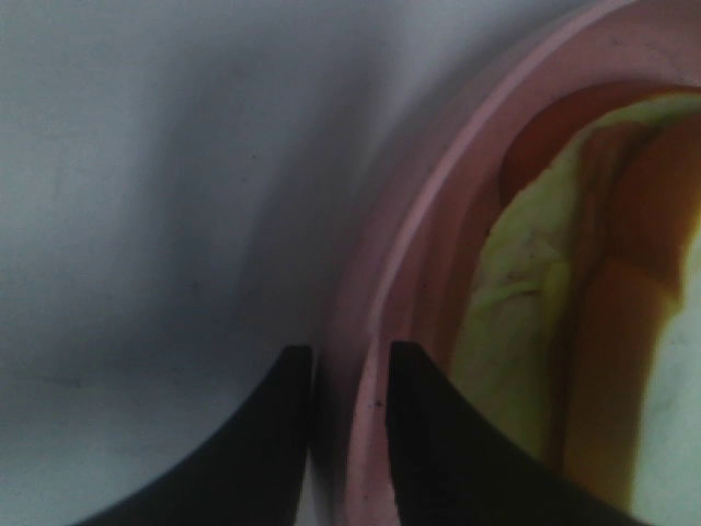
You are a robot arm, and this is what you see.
The sandwich located at (526,286) lies at roughly 0.136 m from the camera.
In the depth comparison of the point at (58,164) and the point at (303,199), the closer one is the point at (58,164).
From the viewpoint of this photo, the point at (111,471) is 0.123 m away.
